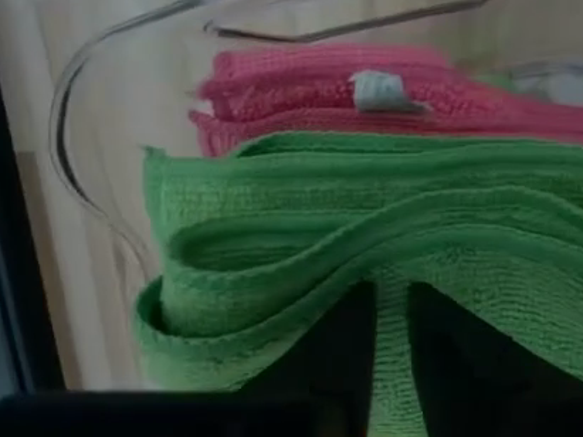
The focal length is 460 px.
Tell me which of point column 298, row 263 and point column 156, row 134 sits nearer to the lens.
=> Point column 298, row 263.
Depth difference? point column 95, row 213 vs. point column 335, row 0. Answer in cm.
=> 8 centimetres.
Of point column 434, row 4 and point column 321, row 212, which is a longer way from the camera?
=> Point column 434, row 4.
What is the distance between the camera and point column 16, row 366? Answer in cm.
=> 31 centimetres.
